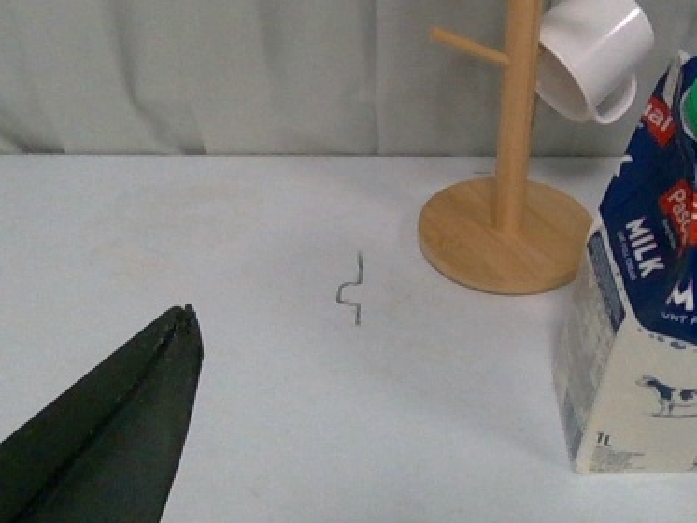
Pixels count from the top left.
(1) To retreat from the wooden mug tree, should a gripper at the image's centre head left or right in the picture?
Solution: left
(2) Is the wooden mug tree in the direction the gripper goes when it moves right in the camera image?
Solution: yes
